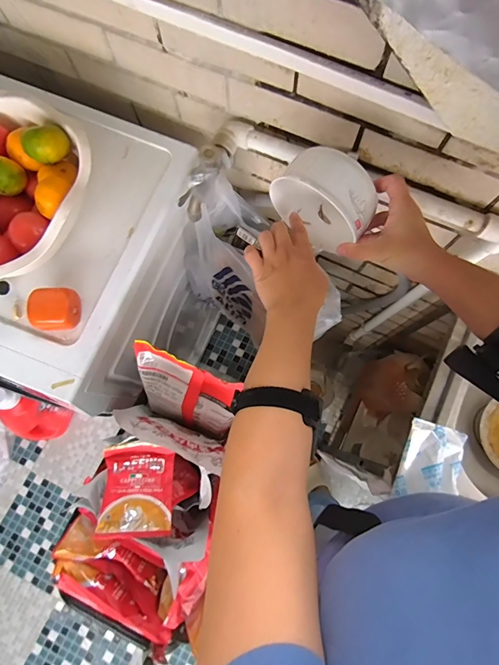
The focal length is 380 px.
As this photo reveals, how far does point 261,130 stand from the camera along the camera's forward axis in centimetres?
57.8

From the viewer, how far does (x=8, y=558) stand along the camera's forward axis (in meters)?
1.268

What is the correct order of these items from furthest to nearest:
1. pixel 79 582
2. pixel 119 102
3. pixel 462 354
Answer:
pixel 119 102
pixel 79 582
pixel 462 354

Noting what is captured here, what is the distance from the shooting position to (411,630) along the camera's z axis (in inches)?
7.16

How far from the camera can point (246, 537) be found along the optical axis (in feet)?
0.873

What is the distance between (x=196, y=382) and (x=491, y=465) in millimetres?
618

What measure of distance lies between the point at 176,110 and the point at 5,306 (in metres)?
0.422

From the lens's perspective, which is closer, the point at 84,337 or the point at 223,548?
the point at 223,548

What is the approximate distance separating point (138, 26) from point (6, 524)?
1483mm

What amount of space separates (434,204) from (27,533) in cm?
153.7

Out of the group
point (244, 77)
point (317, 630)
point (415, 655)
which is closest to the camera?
point (415, 655)

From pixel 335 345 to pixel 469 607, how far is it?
127.6cm

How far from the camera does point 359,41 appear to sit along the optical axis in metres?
0.410

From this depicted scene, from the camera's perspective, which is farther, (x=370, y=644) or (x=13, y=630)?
(x=13, y=630)

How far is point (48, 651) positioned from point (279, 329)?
4.956 ft

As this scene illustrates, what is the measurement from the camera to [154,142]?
2.094 feet

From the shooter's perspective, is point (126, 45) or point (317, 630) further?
point (126, 45)

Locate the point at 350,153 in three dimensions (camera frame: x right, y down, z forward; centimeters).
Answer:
(14.8, -26.3, 55.7)

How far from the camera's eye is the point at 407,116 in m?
0.454

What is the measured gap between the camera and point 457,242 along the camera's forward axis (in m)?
0.631

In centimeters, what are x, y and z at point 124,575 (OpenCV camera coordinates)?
(-20.5, 39.7, 62.0)

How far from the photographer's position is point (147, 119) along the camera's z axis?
706 millimetres

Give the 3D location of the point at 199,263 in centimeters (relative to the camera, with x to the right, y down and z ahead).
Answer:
(-10.1, -14.0, 76.9)
